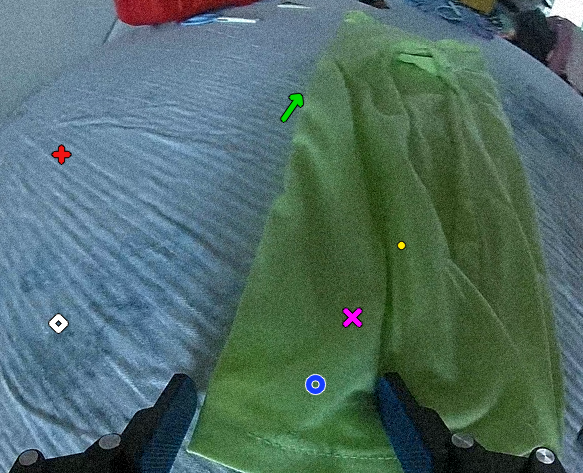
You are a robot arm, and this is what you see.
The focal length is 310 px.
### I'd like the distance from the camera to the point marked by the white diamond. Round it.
around 13 centimetres

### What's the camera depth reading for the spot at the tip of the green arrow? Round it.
around 24 centimetres

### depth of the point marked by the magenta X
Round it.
around 12 centimetres

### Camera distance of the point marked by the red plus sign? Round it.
around 20 centimetres

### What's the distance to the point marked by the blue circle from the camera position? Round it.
around 11 centimetres

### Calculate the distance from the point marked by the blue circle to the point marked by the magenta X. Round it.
around 3 centimetres

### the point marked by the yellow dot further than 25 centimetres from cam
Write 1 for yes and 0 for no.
0

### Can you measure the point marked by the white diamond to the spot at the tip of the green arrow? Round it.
around 23 centimetres

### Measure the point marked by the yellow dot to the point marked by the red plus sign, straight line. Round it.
around 26 centimetres

